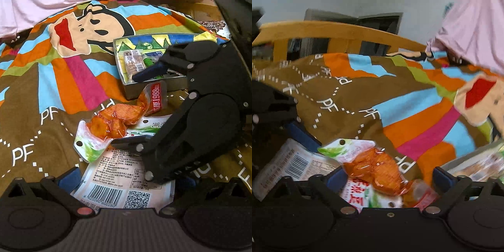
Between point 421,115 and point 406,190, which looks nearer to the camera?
point 406,190

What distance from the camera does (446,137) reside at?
0.23 m

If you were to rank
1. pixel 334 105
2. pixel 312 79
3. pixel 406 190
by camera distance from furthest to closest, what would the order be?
pixel 312 79 → pixel 334 105 → pixel 406 190

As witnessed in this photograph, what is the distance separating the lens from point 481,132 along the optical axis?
0.893ft

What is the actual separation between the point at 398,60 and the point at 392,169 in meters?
0.40

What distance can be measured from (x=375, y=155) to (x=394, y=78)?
0.21 metres

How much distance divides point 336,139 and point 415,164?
11.1 centimetres

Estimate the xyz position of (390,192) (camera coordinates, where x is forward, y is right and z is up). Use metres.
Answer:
(0.135, 0.011, -0.067)

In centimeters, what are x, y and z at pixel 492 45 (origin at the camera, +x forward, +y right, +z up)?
(47.6, 56.3, 43.1)

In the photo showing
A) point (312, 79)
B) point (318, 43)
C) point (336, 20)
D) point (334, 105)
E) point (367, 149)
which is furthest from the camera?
point (336, 20)

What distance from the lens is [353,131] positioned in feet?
0.65

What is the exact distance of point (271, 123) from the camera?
0.368 ft

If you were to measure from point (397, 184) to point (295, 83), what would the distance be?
23.9 cm

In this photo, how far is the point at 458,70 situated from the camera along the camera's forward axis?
0.47m

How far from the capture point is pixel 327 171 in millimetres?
152

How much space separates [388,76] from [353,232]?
1.021 feet

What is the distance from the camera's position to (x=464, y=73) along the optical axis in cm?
45.0

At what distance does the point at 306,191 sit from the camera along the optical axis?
0.08 meters

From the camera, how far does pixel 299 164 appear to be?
14.5 centimetres

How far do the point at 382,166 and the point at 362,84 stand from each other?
17.4 cm

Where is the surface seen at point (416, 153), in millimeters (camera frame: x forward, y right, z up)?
(206, 57, -40)

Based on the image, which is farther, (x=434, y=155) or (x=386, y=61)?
(x=386, y=61)

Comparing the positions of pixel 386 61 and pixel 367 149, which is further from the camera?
pixel 386 61
